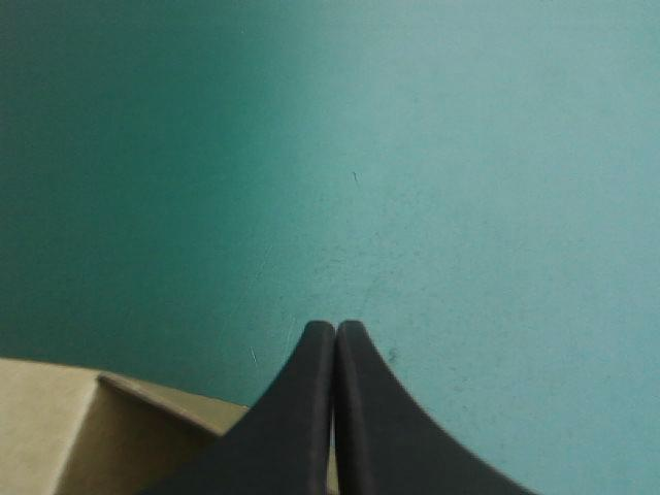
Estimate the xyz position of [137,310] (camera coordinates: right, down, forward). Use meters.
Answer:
(-0.141, 0.065, 0.378)

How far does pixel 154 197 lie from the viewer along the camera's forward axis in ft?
1.38

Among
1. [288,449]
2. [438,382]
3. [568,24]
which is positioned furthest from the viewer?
[568,24]

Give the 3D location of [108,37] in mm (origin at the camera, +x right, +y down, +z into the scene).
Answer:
(-217, -183, 507)

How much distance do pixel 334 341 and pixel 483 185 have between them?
0.32m

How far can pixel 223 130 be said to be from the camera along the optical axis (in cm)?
44.7

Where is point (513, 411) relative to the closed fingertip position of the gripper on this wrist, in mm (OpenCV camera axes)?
(114, 86, 199)

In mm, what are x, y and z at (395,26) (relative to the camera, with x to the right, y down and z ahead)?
(63, -187, 486)

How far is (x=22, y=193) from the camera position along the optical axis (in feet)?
1.41

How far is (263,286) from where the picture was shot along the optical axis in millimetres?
379

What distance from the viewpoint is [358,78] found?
0.46 m

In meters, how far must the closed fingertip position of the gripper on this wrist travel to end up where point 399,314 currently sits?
0.24

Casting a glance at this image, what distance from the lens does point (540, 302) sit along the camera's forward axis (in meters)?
0.35

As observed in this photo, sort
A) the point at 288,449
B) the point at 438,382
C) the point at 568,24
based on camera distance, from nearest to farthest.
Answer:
the point at 288,449 < the point at 438,382 < the point at 568,24

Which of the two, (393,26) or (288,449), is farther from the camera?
(393,26)

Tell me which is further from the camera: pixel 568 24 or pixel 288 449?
pixel 568 24

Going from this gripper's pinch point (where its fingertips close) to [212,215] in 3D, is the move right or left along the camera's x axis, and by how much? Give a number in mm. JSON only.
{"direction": "left", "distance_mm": 94}

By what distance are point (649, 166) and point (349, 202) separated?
0.759ft

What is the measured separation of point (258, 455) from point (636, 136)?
43.6cm

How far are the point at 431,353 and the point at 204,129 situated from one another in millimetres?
268

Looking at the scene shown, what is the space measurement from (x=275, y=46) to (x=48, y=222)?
0.829 ft

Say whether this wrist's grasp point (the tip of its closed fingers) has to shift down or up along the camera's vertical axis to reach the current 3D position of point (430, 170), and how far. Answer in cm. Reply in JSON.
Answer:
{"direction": "up", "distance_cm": 7.5}

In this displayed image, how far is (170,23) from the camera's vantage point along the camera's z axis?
1.674 feet

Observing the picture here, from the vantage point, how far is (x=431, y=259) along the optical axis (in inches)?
14.75

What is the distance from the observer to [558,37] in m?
0.46

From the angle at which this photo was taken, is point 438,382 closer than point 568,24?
Yes

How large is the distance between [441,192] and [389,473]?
350mm
